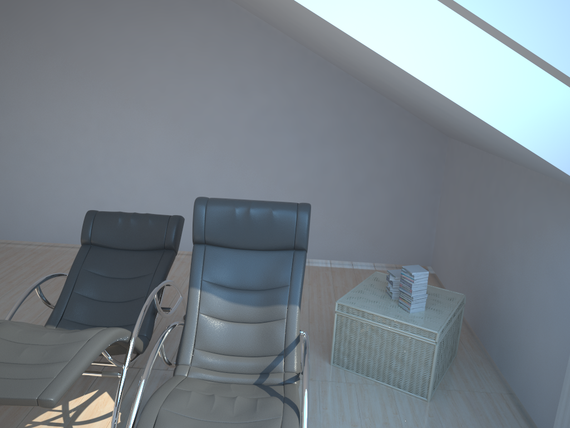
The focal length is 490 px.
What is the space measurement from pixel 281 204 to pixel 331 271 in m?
2.48

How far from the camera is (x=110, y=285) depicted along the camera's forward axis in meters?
3.48

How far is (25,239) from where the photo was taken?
5736 mm

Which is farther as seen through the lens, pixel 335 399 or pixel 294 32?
pixel 294 32

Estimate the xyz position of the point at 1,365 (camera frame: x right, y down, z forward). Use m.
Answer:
(-1.29, 0.69, 2.24)

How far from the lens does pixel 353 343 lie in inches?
138

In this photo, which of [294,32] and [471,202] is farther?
[471,202]

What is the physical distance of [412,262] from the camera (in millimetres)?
5601

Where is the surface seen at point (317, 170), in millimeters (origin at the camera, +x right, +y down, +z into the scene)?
(349, -470, 5378)

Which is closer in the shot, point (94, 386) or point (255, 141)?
point (94, 386)

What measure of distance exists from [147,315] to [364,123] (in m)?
3.08

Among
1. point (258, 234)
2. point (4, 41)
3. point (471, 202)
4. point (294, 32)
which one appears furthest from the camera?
point (4, 41)

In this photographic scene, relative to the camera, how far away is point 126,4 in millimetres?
5022

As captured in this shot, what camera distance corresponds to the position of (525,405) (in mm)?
3178

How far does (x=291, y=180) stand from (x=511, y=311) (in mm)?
2689

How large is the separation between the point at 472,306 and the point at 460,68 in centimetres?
254

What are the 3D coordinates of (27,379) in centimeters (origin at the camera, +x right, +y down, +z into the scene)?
(-112, 72, 216)

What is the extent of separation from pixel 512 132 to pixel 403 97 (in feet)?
5.06

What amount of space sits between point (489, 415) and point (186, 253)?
11.9 feet

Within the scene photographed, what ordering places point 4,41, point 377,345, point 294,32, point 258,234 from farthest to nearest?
point 4,41 > point 294,32 > point 377,345 > point 258,234

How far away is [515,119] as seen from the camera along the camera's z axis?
2.35 meters

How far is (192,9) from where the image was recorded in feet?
16.4

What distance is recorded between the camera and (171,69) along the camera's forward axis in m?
5.17
